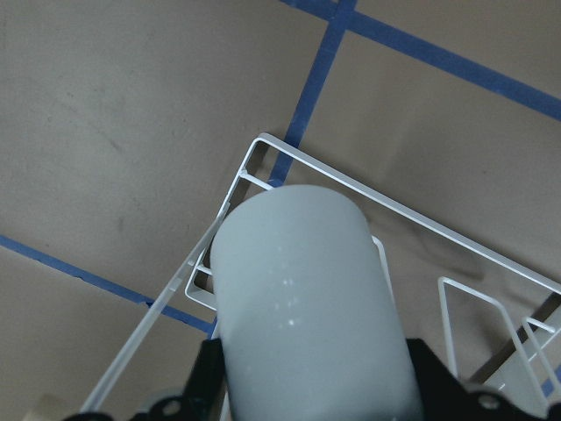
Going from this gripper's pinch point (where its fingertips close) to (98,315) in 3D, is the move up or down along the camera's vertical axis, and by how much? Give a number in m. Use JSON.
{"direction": "down", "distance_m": 0.028}

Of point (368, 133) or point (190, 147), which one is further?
point (190, 147)

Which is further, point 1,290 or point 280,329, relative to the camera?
point 1,290

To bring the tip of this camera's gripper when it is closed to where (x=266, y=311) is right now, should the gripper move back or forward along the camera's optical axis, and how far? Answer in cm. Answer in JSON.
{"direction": "back", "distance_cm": 3.6}

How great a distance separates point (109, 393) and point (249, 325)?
31.6 cm

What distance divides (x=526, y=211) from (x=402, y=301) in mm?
97

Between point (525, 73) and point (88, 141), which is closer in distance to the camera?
point (525, 73)

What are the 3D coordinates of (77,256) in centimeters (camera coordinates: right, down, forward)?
(-15.8, 3.5, 31.4)

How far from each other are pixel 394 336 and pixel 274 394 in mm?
40

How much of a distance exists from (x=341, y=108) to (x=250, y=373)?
0.549 feet

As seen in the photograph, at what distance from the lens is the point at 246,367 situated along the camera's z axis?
0.120 metres

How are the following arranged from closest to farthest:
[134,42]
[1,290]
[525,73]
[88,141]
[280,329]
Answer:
[280,329]
[525,73]
[134,42]
[88,141]
[1,290]

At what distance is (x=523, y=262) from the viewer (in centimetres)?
25.9

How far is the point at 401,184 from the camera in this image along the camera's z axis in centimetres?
25.1

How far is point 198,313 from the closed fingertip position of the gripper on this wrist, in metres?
0.177

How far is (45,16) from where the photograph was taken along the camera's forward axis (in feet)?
0.806

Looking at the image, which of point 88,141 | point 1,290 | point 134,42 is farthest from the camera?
point 1,290

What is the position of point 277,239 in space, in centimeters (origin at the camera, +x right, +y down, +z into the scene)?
(-0.2, 1.0, 13.7)

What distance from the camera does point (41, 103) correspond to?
269mm

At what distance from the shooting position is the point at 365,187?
0.252 m

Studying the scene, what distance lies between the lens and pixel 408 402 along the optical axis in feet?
0.369

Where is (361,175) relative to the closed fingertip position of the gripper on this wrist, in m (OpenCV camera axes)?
(0.037, -0.079, 0.093)

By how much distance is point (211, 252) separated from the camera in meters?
0.164

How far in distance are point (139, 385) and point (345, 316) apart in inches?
12.10

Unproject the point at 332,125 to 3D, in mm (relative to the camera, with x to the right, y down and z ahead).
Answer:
(30, -51, 244)

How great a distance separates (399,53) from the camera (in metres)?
0.223

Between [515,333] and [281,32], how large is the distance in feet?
0.815
